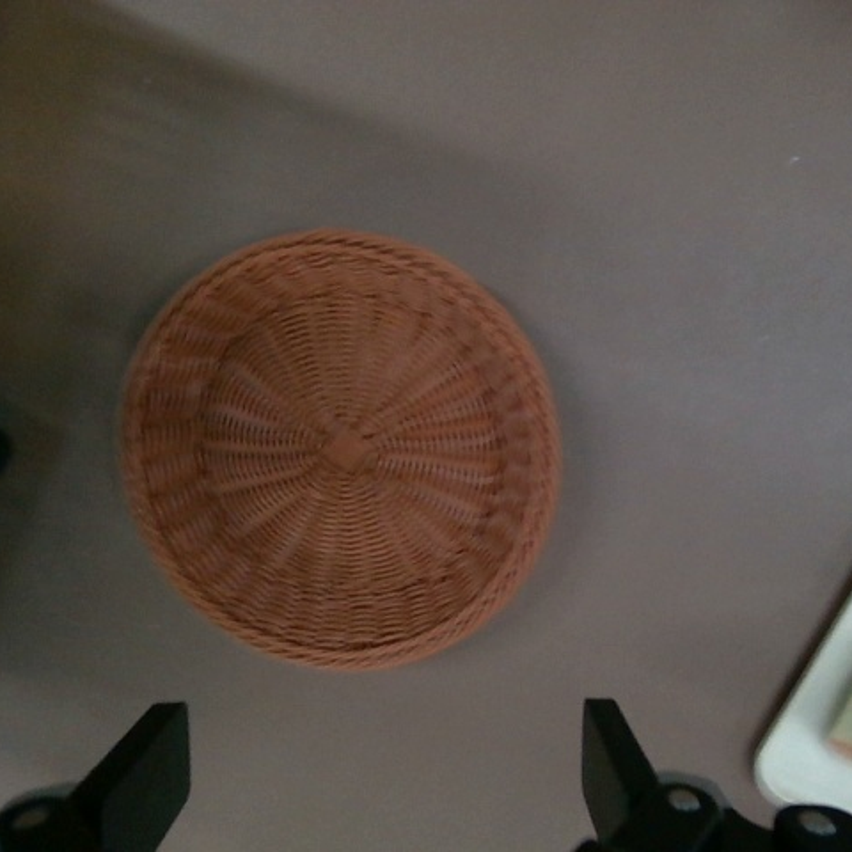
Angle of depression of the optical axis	79 deg
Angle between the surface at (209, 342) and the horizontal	54 deg
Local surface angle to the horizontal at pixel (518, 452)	57 deg
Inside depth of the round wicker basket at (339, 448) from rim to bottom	4.2cm
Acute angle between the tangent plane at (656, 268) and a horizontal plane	0 deg
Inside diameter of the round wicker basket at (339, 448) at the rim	27.4cm
